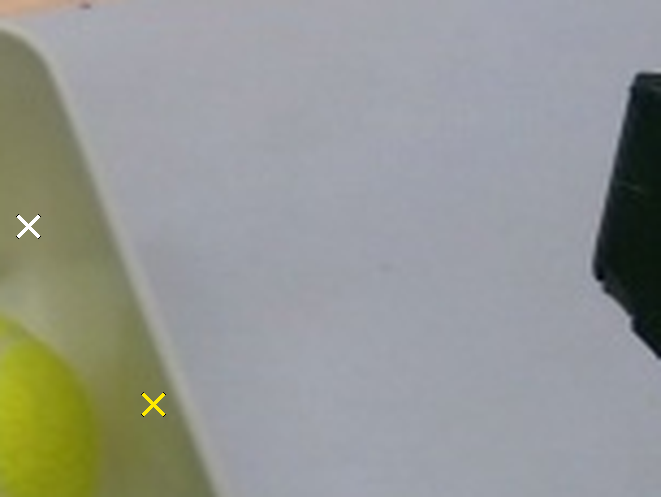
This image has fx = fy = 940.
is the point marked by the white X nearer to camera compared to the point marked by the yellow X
No.
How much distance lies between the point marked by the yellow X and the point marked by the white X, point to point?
Roughly 0.087 meters.
